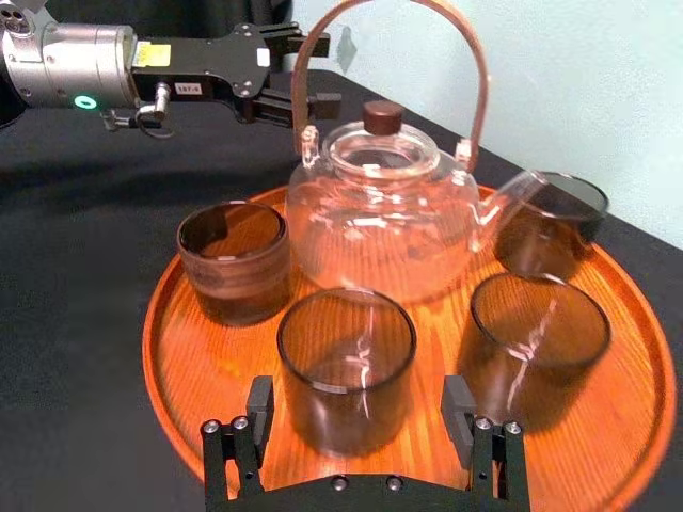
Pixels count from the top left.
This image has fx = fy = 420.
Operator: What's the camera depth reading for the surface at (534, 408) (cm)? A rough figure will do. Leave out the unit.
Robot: 21
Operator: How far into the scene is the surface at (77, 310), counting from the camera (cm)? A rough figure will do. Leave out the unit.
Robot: 30
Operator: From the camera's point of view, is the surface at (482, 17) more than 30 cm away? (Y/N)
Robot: Y
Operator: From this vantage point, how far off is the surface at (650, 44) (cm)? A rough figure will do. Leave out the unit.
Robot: 34
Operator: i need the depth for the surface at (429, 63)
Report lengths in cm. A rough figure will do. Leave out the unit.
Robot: 58
